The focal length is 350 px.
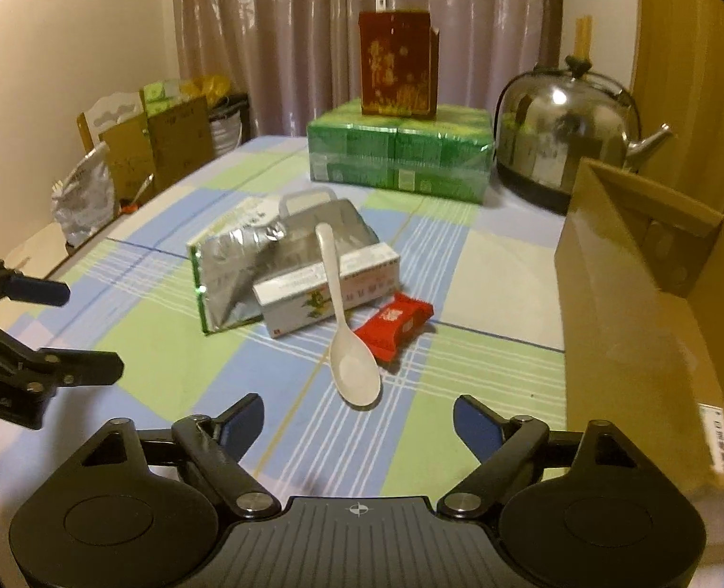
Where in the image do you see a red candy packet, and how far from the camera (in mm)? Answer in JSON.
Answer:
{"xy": [394, 326], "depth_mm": 255}

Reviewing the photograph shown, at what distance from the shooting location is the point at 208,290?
280 millimetres

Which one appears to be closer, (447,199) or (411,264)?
(411,264)

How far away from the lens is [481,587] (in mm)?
34

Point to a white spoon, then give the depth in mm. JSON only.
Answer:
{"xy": [345, 328], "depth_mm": 261}

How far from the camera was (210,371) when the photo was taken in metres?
0.249

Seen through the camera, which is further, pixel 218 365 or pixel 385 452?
pixel 218 365

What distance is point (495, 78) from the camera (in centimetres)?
111.7

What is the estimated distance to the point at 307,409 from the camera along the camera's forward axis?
0.226 meters

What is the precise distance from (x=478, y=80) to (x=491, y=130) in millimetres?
961

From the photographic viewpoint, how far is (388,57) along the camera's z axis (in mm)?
406

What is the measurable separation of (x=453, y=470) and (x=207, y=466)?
0.561 feet

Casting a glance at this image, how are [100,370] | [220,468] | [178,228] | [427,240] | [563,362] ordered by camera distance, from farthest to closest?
1. [178,228]
2. [427,240]
3. [563,362]
4. [100,370]
5. [220,468]

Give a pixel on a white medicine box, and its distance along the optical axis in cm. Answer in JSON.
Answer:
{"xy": [321, 290], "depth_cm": 27.4}

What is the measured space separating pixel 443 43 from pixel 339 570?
1.511 metres

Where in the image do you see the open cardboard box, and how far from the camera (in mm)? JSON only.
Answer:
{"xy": [644, 290], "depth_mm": 136}

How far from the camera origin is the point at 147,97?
3.565 feet

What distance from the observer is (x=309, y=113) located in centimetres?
139.3

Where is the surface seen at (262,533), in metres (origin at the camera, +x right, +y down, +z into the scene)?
(-0.016, 0.038, 0.045)

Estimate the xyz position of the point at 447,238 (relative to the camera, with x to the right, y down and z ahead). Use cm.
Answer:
(9.6, -6.3, 38.8)

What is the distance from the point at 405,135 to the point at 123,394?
424mm
